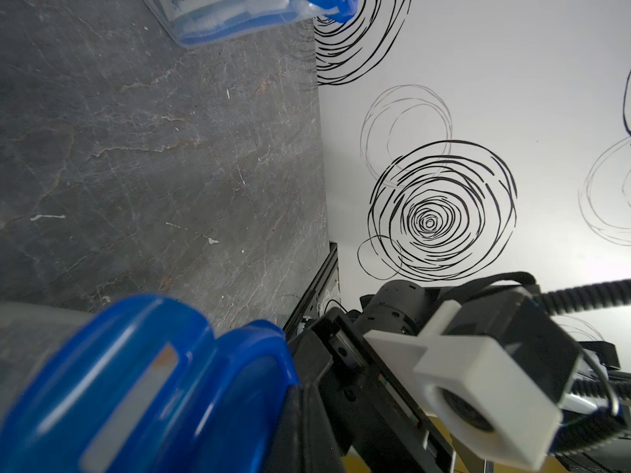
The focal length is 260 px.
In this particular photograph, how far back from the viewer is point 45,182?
0.442ft

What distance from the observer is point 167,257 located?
21.2cm

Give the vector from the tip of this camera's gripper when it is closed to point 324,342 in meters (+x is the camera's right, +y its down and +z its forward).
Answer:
(0.011, 0.009, 0.065)

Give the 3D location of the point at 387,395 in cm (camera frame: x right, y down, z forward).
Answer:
(3.8, 8.0, 14.5)

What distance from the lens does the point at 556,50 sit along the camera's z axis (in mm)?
497

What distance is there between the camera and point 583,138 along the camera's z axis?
52.5 centimetres

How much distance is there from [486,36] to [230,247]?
0.59 m

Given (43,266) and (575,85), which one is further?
(575,85)

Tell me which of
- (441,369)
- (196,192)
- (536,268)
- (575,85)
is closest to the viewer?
(441,369)

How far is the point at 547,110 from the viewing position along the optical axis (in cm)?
52.5

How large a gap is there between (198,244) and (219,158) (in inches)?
3.48

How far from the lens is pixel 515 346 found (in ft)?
0.28

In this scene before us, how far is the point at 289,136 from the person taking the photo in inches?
17.23

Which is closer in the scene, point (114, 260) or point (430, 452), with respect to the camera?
point (430, 452)

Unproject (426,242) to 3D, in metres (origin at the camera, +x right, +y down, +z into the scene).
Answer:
(0.271, 0.014, 0.668)

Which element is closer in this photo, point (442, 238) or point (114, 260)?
point (114, 260)

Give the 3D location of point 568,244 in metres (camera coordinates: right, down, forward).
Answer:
(0.527, 0.017, 0.588)

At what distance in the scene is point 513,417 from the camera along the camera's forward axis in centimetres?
8.0

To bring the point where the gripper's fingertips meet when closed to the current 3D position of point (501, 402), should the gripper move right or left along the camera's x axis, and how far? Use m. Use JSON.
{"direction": "right", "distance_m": 0.060}

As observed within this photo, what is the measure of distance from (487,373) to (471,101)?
0.61 metres

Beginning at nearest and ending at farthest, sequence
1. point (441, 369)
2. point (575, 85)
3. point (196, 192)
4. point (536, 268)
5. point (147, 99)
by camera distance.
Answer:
point (441, 369), point (147, 99), point (196, 192), point (575, 85), point (536, 268)

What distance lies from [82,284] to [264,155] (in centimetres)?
25.7

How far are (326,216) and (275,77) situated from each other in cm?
32.0

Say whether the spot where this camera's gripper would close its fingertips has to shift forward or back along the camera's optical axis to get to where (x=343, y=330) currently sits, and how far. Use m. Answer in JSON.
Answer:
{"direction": "forward", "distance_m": 0.064}

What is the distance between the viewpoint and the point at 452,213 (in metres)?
0.63

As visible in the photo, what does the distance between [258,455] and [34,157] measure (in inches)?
6.84

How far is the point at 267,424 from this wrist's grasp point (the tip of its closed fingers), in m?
0.01
